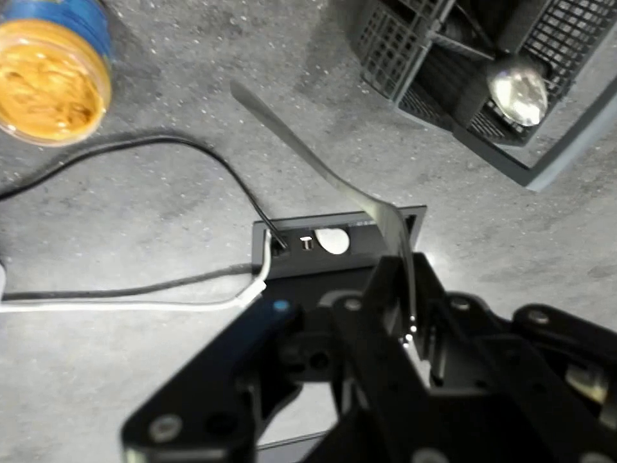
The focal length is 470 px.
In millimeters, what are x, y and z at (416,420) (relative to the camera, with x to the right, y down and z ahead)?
(18, 31, 77)

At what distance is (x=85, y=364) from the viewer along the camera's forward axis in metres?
0.630

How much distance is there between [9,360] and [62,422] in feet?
0.559

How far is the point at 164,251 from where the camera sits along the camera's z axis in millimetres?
539

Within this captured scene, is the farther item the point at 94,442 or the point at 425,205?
the point at 94,442

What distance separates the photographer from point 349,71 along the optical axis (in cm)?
45.8

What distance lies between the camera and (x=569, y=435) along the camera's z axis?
0.074 meters

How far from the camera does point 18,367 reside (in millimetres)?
599

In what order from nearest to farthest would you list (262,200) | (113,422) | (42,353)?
(262,200)
(42,353)
(113,422)

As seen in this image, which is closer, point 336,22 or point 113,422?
point 336,22

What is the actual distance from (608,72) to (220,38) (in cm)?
44.3

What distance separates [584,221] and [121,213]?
0.672 metres

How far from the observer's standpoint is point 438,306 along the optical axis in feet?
0.424

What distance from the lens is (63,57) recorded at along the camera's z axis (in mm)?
281

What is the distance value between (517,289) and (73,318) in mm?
687

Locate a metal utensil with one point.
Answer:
[344, 188]

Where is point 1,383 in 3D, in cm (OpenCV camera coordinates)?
(-39.7, 19.7, 61.0)

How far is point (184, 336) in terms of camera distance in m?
0.650
